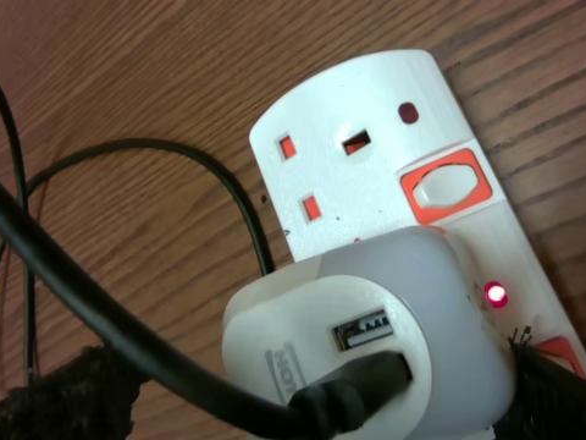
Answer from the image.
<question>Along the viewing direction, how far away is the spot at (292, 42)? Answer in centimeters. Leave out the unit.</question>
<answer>15.9</answer>
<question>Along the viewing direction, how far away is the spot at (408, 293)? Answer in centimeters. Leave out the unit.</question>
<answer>7.6</answer>
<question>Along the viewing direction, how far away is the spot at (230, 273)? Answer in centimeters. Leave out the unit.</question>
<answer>17.5</answer>
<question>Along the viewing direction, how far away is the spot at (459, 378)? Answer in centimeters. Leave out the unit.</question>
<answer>7.2</answer>
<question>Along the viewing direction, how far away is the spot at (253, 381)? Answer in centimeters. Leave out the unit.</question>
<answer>9.5</answer>
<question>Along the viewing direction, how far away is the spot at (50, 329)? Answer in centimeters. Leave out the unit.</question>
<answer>24.8</answer>
